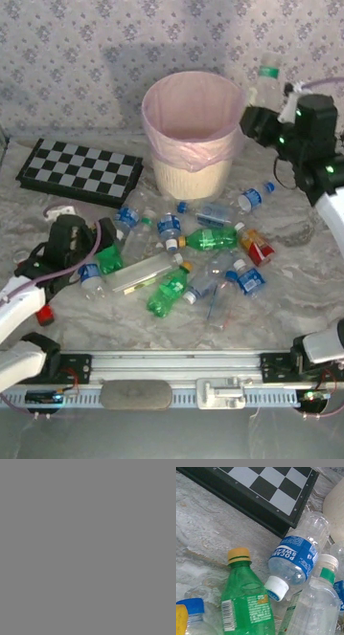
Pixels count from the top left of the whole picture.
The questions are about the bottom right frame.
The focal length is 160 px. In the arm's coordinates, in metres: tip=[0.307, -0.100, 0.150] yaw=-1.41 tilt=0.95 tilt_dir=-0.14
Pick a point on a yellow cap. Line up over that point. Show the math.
Yellow cap: at (239, 554)
Spot straight below the gripper: (234, 618)
Offset right in the picture ≈ 0.001 m
Offset up in the picture ≈ 0.077 m
Picture right, in the arm's axes = (cos(yaw), sin(yaw)) = (cos(-1.41), sin(-1.41)) = (0.160, -0.987)
Picture up, in the arm's axes = (-sin(yaw), cos(yaw)) = (0.987, 0.160)
Move = offset right × picture right + offset up × picture up = 0.001 × (0.160, -0.987) + 0.077 × (0.987, 0.160) = (0.076, 0.011) m
Goal = tip + move = (0.307, -0.100) + (0.076, 0.011) = (0.383, -0.089) m
Length of the move = √(0.076² + 0.011²) = 0.077 m
Already lined up (within 0.02 m)? 0.077 ≥ 0.02, so no
